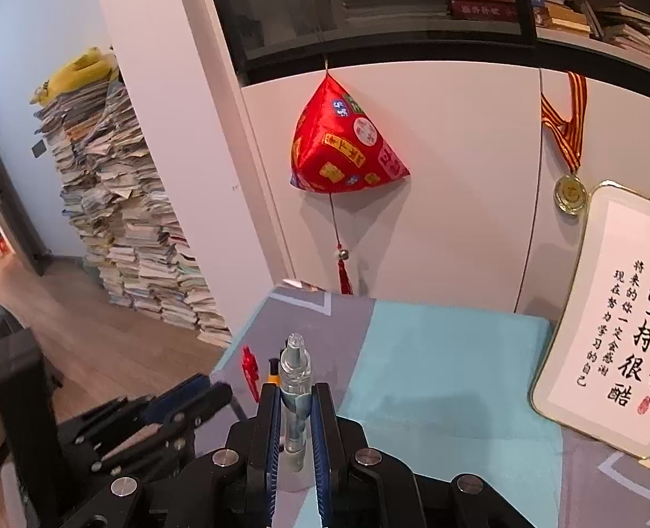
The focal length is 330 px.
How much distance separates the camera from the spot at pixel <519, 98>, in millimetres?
Close to 405 mm.
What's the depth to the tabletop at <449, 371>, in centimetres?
About 35.4 cm.
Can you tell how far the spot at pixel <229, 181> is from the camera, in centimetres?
Looks like 64.4 cm.
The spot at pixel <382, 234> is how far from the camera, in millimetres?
Around 662 mm.
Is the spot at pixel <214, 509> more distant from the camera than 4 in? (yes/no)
no
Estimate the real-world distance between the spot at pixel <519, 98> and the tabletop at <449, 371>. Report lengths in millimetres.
The distance is about 418 mm.
